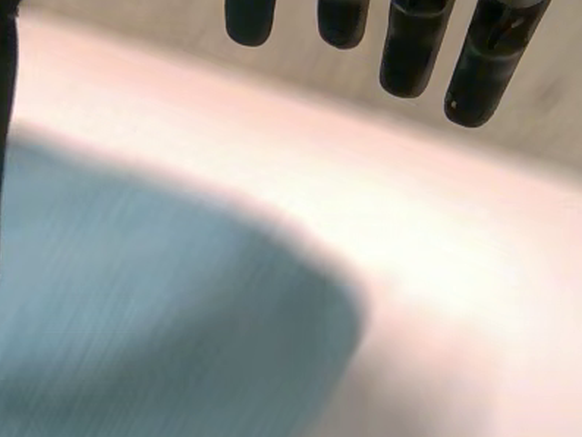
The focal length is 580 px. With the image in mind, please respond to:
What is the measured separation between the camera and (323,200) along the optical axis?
1.522 ft

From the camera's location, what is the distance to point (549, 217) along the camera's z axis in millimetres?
510

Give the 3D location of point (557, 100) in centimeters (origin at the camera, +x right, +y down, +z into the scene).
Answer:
(25.3, -11.2, 59.0)

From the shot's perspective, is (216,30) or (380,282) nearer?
(380,282)

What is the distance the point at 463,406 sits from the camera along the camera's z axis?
1.045 ft

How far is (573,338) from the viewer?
0.373m

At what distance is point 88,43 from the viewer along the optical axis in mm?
748

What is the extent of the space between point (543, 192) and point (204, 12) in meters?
0.453

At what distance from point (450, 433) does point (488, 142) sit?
39.5cm

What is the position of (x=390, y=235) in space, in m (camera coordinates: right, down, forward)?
(0.073, 0.013, 0.439)

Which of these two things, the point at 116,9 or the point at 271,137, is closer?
the point at 271,137

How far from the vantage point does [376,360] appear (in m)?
0.333

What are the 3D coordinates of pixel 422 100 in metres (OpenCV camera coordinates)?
(0.139, -0.125, 0.646)

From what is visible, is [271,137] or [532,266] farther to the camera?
[271,137]

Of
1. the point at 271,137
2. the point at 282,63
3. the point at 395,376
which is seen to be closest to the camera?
the point at 395,376

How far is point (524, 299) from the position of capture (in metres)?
0.398

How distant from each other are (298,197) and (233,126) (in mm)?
138

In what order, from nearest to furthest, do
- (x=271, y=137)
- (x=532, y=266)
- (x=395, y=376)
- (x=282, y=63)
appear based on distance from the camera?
(x=395, y=376) → (x=532, y=266) → (x=271, y=137) → (x=282, y=63)

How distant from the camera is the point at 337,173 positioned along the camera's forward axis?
0.512m

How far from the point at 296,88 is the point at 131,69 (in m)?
0.198

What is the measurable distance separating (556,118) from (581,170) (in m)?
0.057

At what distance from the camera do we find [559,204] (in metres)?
0.538

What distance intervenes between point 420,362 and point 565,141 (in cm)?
35.8
